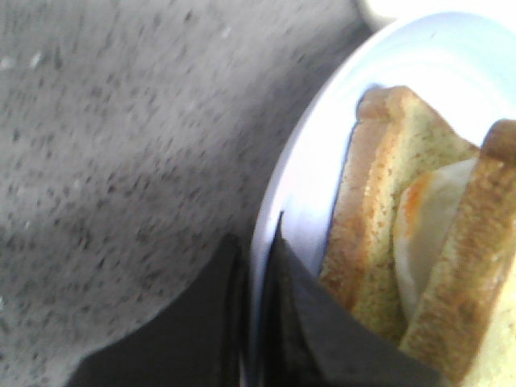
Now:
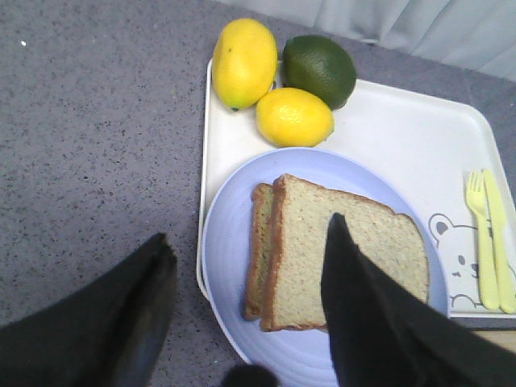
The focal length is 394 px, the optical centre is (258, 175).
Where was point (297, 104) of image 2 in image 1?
out of view
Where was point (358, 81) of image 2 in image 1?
out of view
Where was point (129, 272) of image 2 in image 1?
on the gripper
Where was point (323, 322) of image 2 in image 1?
out of view
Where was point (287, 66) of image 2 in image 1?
out of view
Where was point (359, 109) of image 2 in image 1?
out of view
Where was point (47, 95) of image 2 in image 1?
out of view
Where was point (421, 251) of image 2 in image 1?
out of view
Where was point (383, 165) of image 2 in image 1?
out of view
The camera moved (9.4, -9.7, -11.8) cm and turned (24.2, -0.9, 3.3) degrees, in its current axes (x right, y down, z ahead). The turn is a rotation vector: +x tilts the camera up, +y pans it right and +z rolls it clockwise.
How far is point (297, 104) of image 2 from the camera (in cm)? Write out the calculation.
Match in image 1: out of view, so can't triangulate
Depth by eye ≈ 36.2 cm
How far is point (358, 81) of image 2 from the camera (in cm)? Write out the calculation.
Match in image 1: out of view, so can't triangulate
Depth by eye ≈ 47.6 cm
